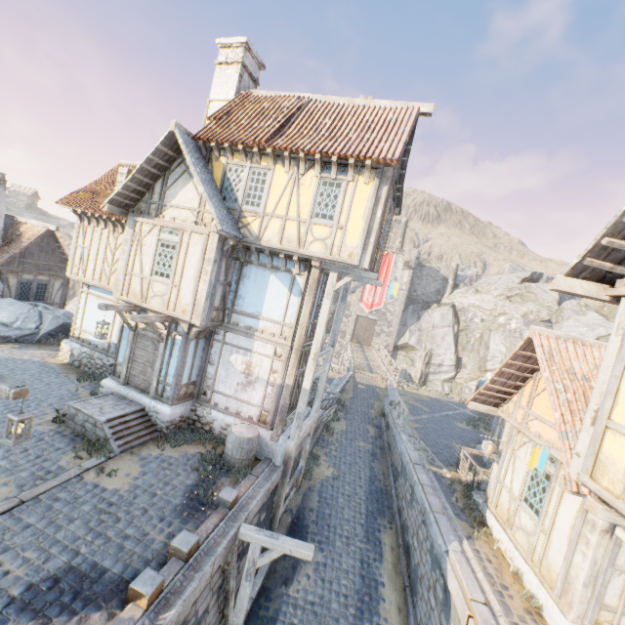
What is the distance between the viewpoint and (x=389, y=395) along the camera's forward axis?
20000 millimetres

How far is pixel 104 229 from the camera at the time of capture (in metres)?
13.2

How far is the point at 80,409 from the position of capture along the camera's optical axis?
952cm

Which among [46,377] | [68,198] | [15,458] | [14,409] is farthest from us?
[68,198]

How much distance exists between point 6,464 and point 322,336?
345 inches

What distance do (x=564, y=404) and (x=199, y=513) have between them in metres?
8.98

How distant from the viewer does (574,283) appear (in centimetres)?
528

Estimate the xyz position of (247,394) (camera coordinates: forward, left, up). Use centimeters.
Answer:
(1092, 227, -285)

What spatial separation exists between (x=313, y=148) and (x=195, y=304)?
603cm

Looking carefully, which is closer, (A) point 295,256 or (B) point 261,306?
(A) point 295,256

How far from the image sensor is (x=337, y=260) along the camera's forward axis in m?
9.42

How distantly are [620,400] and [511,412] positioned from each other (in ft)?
19.6

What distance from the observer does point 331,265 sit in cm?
994

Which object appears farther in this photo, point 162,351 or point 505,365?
point 162,351

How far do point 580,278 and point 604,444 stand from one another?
8.60 feet

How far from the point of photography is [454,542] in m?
8.58

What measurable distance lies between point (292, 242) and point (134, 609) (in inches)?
347

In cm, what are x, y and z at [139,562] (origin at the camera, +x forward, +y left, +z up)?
(609, 338, -488)

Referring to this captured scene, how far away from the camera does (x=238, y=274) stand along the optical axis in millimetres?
10953

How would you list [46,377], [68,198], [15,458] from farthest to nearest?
1. [68,198]
2. [46,377]
3. [15,458]

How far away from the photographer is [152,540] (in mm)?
6633

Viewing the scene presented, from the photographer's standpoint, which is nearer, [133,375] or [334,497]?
[133,375]

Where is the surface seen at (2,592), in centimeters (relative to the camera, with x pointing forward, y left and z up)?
(508, 504, -455)
